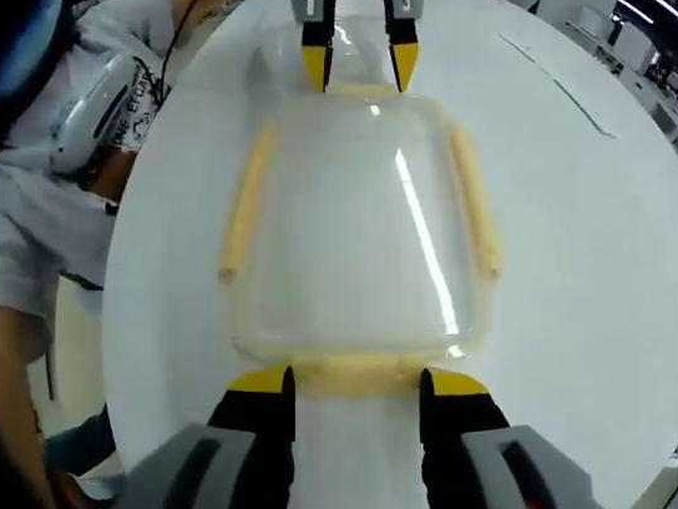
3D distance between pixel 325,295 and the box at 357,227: 0.04 m.
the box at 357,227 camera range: 0.15 m.
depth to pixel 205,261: 0.15 m.
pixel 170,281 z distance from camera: 0.15 m.
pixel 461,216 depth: 0.15 m.
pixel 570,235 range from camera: 0.14 m.
